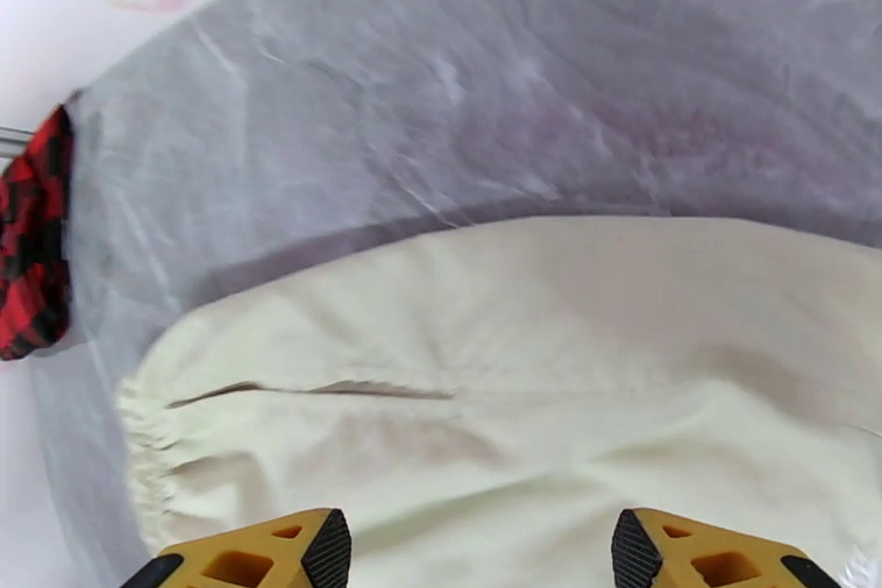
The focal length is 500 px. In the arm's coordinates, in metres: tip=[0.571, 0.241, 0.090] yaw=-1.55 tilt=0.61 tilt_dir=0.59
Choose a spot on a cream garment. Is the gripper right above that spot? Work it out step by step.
Cream garment: at (524, 399)
Spot straight below the gripper: (566, 440)
Offset right in the picture ≈ -0.015 m
Offset up in the picture ≈ 0.013 m
Picture right, in the arm's axes = (cos(yaw), sin(yaw)) = (cos(-1.55), sin(-1.55)) = (0.021, -1.000)
Picture up, in the arm's axes = (-sin(yaw), cos(yaw)) = (1.000, 0.021)
Move = offset right × picture right + offset up × picture up = -0.015 × (0.021, -1.000) + 0.013 × (1.000, 0.021) = (0.013, 0.015) m
New position = tip + move = (0.571, 0.241) + (0.013, 0.015) = (0.584, 0.256) m
Length of the move = √(0.013² + 0.015²) = 0.01985 m
Lined up (within 0.02 m)? 0.01985 < 0.02, so yes
